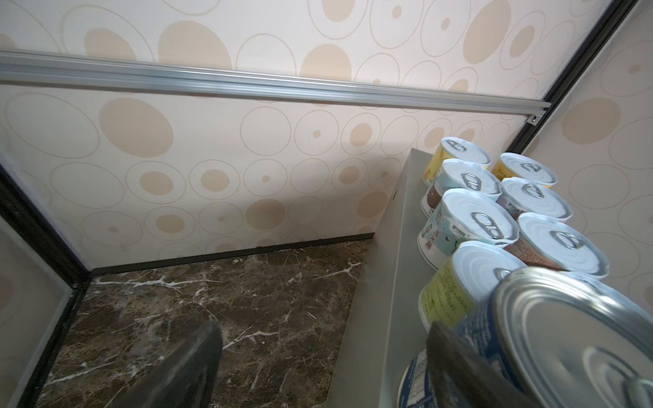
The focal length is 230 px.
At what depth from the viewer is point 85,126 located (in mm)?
380

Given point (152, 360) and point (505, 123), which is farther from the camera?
point (505, 123)

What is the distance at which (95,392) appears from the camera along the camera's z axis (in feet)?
1.277

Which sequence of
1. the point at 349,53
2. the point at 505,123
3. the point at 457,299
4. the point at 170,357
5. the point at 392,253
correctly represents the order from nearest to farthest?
the point at 170,357
the point at 457,299
the point at 392,253
the point at 349,53
the point at 505,123

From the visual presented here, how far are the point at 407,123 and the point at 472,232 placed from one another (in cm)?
42.6

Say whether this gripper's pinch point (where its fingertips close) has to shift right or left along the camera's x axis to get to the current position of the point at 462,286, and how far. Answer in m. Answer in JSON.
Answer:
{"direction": "right", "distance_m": 0.100}

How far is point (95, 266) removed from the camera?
0.553 m

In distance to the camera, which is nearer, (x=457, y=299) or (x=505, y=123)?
(x=457, y=299)

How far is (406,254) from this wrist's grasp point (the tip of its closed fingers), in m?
0.190

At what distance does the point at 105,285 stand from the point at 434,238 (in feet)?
2.238

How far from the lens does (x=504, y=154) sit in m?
0.356

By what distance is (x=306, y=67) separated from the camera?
1.384ft

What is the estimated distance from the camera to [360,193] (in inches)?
27.07

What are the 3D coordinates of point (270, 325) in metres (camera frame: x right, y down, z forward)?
(-0.120, 0.255, 0.514)

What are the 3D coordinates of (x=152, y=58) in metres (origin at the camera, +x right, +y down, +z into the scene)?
(-0.263, -0.209, 0.350)

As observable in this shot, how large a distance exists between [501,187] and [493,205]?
0.164 feet

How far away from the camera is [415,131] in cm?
59.7

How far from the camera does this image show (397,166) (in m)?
0.662

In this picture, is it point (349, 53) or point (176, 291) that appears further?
point (176, 291)

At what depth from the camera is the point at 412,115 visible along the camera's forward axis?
0.561 m

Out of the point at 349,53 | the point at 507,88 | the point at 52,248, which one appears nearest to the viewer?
the point at 349,53

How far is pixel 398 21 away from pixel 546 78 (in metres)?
0.491

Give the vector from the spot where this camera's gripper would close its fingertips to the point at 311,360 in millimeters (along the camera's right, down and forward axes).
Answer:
(-25, 255, 384)

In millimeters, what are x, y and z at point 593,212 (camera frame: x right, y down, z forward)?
(695, 20, 586)

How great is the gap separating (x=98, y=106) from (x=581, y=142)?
1.067 meters

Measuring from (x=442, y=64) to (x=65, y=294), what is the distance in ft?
3.198

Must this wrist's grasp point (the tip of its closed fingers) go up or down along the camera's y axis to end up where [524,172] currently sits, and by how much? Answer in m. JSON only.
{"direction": "up", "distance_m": 0.093}
